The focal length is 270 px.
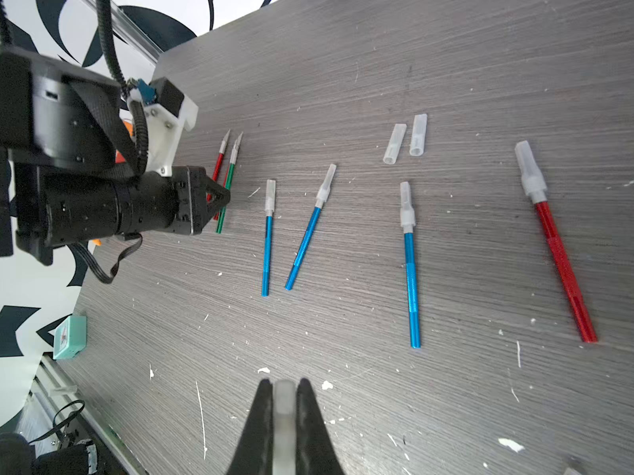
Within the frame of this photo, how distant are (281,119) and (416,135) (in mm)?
197

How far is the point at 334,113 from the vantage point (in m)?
0.35

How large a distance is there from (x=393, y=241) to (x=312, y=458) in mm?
227

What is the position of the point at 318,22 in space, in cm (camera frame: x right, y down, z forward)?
(0.0, -30.5, 40.8)

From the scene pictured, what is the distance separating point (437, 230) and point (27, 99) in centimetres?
31.8

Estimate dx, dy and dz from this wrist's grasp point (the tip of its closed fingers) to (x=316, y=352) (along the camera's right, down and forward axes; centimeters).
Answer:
(0.8, 6.0, 18.2)

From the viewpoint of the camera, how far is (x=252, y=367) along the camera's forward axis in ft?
1.00

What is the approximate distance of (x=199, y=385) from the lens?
331mm

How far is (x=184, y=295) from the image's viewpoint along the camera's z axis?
1.270 ft

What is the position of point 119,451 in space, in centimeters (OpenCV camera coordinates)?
(-29.3, 29.6, 36.1)

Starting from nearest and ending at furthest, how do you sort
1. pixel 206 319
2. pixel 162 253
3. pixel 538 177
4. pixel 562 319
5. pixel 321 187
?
pixel 562 319, pixel 538 177, pixel 321 187, pixel 206 319, pixel 162 253

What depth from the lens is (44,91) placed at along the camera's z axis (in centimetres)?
14.7

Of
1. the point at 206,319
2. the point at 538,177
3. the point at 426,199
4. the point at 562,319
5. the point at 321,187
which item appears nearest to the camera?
the point at 562,319

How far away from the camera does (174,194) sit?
10.30 inches

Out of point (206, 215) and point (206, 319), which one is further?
point (206, 319)

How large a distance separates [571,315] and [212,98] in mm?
564

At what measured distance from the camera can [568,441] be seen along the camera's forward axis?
19.0cm

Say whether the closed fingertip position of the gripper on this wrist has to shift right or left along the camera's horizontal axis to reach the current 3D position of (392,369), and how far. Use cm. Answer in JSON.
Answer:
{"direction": "right", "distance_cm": 7.5}

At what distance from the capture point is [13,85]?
14.0 centimetres

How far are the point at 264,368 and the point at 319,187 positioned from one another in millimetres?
209

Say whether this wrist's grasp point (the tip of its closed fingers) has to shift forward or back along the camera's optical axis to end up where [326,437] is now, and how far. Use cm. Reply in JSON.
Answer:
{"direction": "back", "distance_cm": 2.6}

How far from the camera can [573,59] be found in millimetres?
248

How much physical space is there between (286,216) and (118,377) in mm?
387

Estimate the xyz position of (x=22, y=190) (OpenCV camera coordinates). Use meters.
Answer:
(-0.207, -0.031, 0.164)

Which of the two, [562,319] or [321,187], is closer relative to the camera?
[562,319]

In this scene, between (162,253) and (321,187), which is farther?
(162,253)

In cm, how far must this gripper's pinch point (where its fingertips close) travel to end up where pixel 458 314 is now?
18.7
